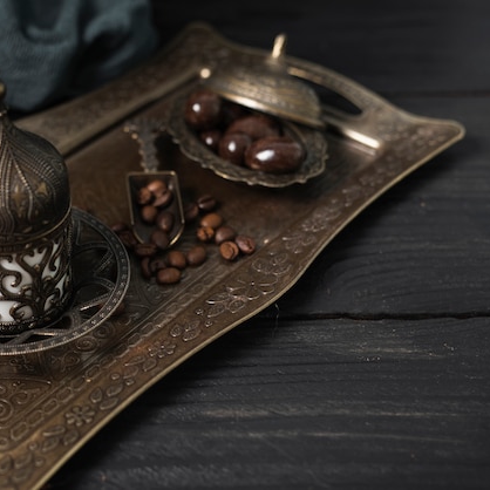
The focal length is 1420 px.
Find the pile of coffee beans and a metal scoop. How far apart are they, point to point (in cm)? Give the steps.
Pile of coffee beans: at (190, 257), depth ~ 73.3 cm
Metal scoop: at (152, 182), depth ~ 77.9 cm
Gap across the image ~ 4.5 cm
Depth gap = 77.9 - 73.3 = 4.6 cm
Straight-line distance = sqrt(gap across the image**2 + depth gap**2) = sqrt(4.5**2 + 4.6**2) = 6.4 cm
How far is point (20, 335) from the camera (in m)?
0.676
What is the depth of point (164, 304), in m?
0.708
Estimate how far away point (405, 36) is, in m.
0.963
